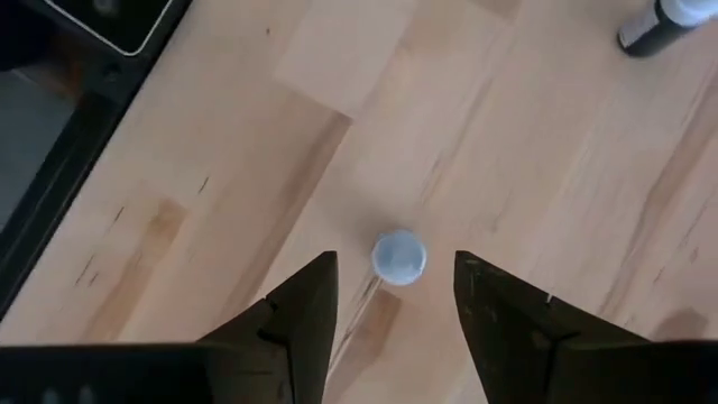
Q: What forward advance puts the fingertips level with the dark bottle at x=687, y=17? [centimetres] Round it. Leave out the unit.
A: 5
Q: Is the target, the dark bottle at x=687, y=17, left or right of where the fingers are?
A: right
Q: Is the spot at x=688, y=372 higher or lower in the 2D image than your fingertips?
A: lower
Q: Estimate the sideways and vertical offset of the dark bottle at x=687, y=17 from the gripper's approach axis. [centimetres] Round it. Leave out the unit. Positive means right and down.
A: (10, -7)
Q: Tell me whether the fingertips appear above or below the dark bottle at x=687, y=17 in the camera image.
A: below
